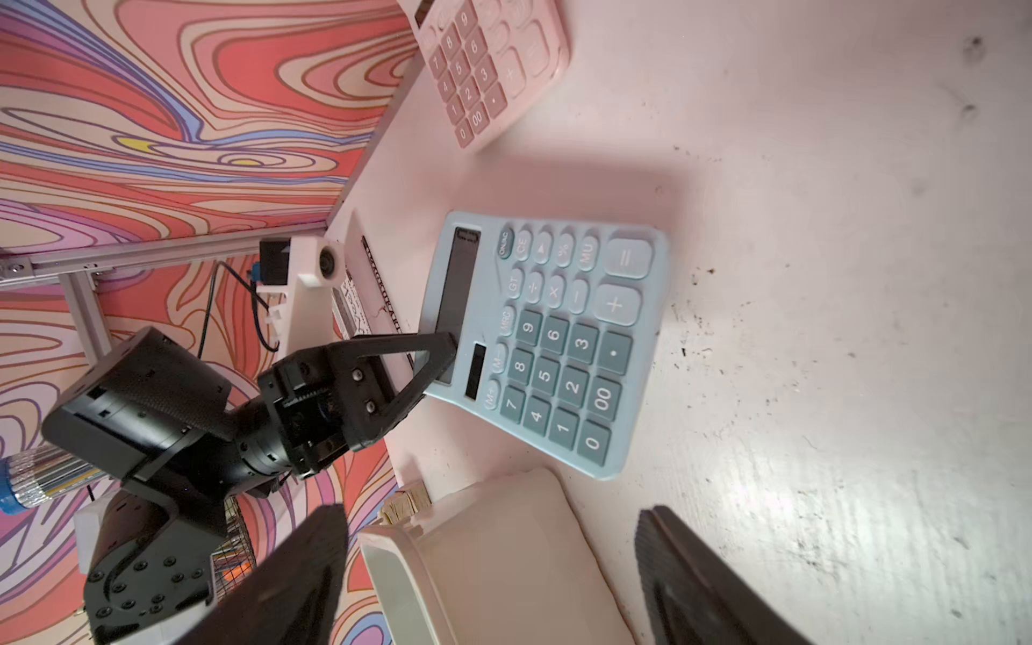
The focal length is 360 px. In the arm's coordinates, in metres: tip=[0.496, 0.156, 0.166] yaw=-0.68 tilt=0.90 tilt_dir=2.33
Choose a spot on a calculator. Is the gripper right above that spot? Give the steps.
Calculator: pixel (546, 294)
Where the gripper would land: (733, 359)
Error right in the picture ≈ -0.082 m
Error up in the picture ≈ 0.024 m
Picture right, in the arm's axes = (cos(yaw), sin(yaw)) = (cos(-0.68), sin(-0.68)) = (0.778, -0.629)
Picture up, in the arm's axes = (-sin(yaw), cos(yaw)) = (0.629, 0.778)
Move = error right × picture right + error up × picture up = -0.082 × (0.778, -0.629) + 0.024 × (0.629, 0.778) = (-0.049, 0.070) m
Goal = tip + move = (0.496, 0.156) + (-0.049, 0.070) = (0.447, 0.226) m
Length of the move = √((-0.049)² + 0.070²) = 0.085 m
Lined up (within 0.02 m)? 0.085 ≥ 0.02, so no
